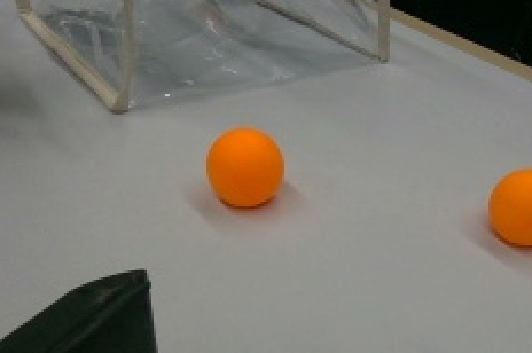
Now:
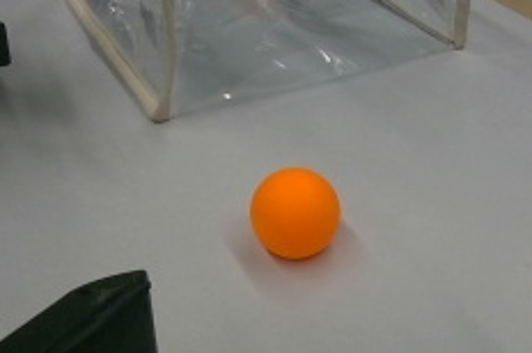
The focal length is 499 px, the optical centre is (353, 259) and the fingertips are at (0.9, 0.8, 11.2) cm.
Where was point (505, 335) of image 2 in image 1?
[428, 257]
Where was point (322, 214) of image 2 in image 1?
[269, 166]
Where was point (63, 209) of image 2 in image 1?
[33, 178]
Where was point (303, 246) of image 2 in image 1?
[254, 193]
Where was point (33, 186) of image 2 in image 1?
[3, 162]
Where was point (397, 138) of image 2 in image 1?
[333, 124]
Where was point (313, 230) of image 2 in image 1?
[261, 179]
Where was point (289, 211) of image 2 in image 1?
[241, 161]
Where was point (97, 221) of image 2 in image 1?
[66, 187]
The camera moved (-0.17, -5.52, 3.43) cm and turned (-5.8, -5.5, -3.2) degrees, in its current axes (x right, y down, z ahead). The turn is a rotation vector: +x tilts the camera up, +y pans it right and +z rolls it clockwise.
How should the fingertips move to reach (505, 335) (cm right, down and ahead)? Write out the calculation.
Same point in image 1: (428, 257)
Lens distortion: small
Without the rotation = (428, 257) rotated by (5.8, 5.5, 3.2) degrees = (480, 211)
Shift in y = 211 - 335 = -124 px
Pixels from centre = 211 - 259 = -48 px
Depth = (focal length * move down - pixels from centre * move ahead) / shift = (499 * (-5.52) - (-48) * 3.43) / (-124) = (-2754.48 - (-164.64)) / (-124) = -2589.84 / (-124) = 20.9 cm
Right of the camera = (x - centre x) * depth / focal length = (505 - 353) * 20.9 / 499 = 6.4 cm
Down from the camera = (y - centre y) * depth / focal length = (335 - 259) * 20.9 / 499 = 3.2 cm
Offset = (right, down, depth) - fingertips = (6.4, 3.2, 20.9) - (0.9, 0.8, 11.2) = (5.5, 2.4, 9.7) cm
Would closing now pinch that exact spot? no
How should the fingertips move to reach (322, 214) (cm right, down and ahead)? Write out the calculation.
Same point in image 1: (269, 166)
Lens distortion: small
Without the rotation = (269, 166) rotated by (5.8, 5.5, 3.2) degrees = (323, 111)
Shift in y = 111 - 214 = -103 px
Pixels from centre = 111 - 259 = -148 px
Depth = (focal length * move down - pixels from centre * move ahead) / shift = (499 * (-5.52) - (-148) * 3.43) / (-103) = (-2754.48 - (-507.64)) / (-103) = -2246.84 / (-103) = 21.8 cm
Right of the camera = (x - centre x) * depth / focal length = (322 - 353) * 21.8 / 499 = -1.4 cm
Down from the camera = (y - centre y) * depth / focal length = (214 - 259) * 21.8 / 499 = -2.0 cm
Offset = (right, down, depth) - fingertips = (-1.4, -2.0, 21.8) - (0.9, 0.8, 11.2) = (-2.3, -2.8, 10.6) cm
Would closing now pinch that exact spot? no
